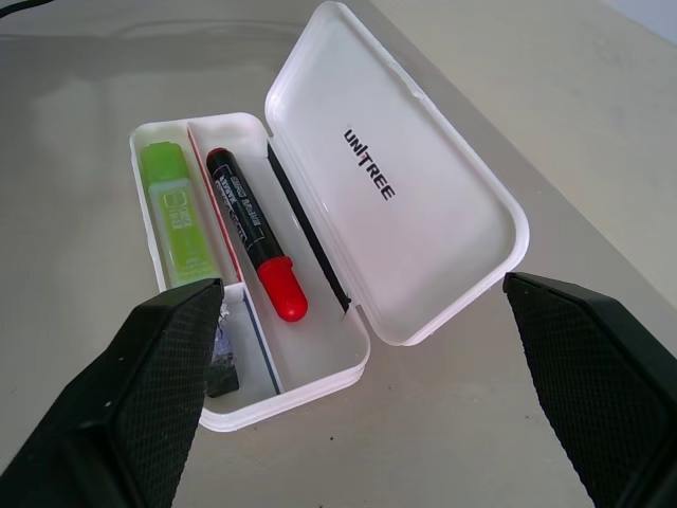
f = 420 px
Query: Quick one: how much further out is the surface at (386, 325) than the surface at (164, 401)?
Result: 6 inches.
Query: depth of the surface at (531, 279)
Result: 4 inches.
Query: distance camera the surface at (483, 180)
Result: 7 inches.
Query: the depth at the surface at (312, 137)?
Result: 11 inches.
